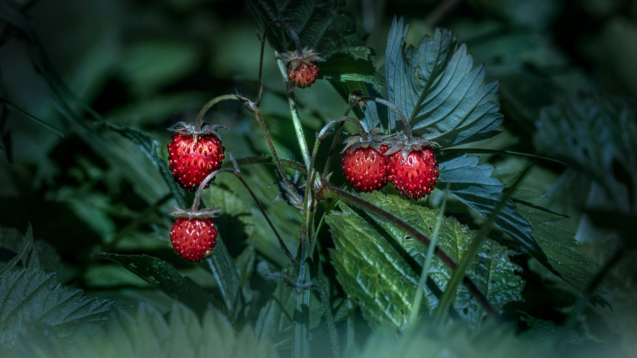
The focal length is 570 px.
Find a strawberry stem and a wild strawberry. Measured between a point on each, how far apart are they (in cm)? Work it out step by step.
Strawberry stem: at (251, 194), depth ≈ 11.8 cm
Wild strawberry: at (194, 154), depth ≈ 12.4 cm
Gap across the image ≈ 1.6 cm
Depth gap = 12.4 - 11.8 = 0.6 cm
Straight-line distance = √(gap across the image² + depth gap²) = √(1.6² + 0.6²) = 1.7 cm
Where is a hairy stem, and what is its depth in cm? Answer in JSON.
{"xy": [294, 113], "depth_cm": 12.8}
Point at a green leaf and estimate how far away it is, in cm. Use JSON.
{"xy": [395, 272], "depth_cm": 12.2}
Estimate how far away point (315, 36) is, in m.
0.126
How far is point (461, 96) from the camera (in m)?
0.129
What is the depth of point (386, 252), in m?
0.124
